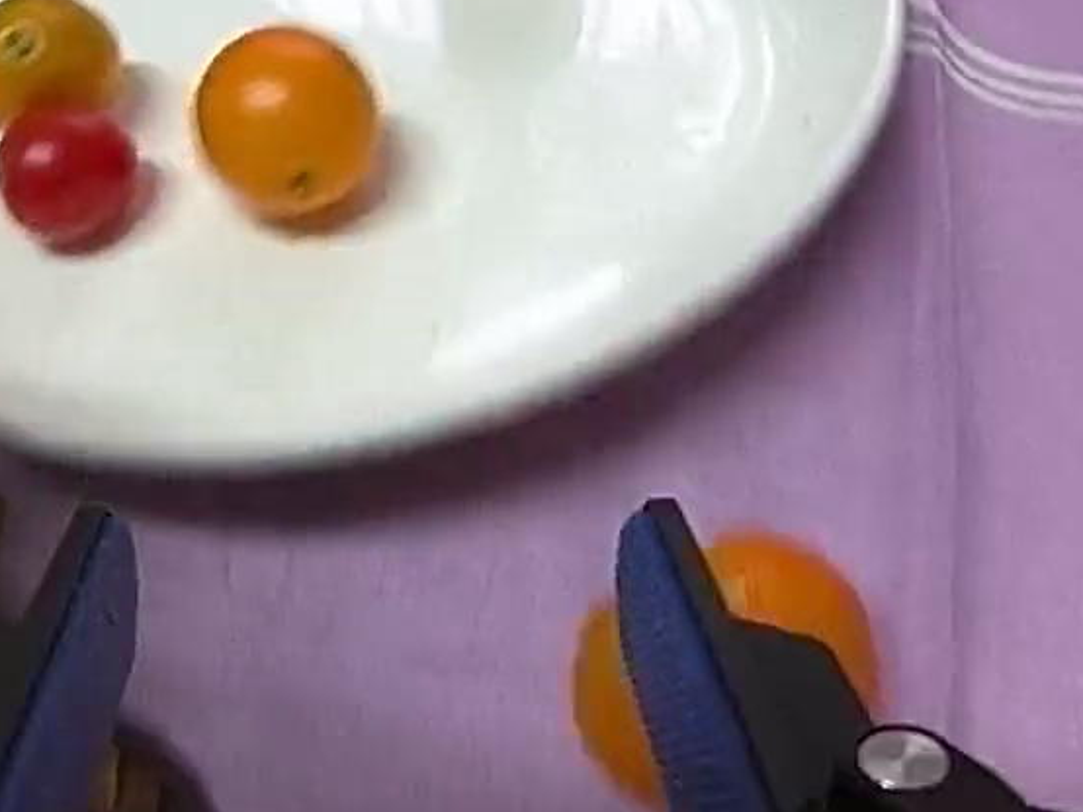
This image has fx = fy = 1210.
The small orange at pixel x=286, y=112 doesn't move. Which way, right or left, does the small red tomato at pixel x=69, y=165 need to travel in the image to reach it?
right

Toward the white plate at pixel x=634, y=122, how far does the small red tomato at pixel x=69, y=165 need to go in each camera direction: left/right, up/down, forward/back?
right 11.7 cm; up 1.0 cm; forward 1.1 cm

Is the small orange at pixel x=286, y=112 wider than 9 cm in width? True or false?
false

